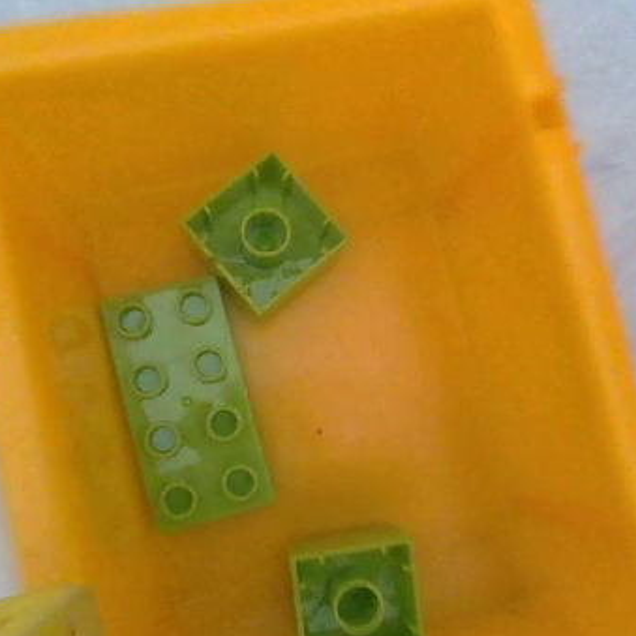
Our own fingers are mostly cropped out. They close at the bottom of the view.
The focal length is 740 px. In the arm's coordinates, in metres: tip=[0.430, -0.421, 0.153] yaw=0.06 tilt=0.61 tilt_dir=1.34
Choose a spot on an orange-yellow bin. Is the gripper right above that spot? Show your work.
Orange-yellow bin: at (597, 379)
Where the gripper would land: (308, 522)
Offset right in the picture ≈ 0.050 m
Offset up in the picture ≈ 0.035 m
Picture right, in the arm's axes = (cos(yaw), sin(yaw)) = (cos(0.06), sin(0.06)) = (0.998, 0.060)
Picture up, in the arm's axes = (-sin(yaw), cos(yaw)) = (-0.060, 0.998)
Move = offset right × picture right + offset up × picture up = 0.050 × (0.998, 0.060) + 0.035 × (-0.060, 0.998) = (0.048, 0.038) m
New position = tip + move = (0.430, -0.421) + (0.048, 0.038) = (0.478, -0.383) m
Length of the move = √(0.048² + 0.038²) = 0.061 m
Lined up (within 0.02 m)? 0.061 ≥ 0.02, so no
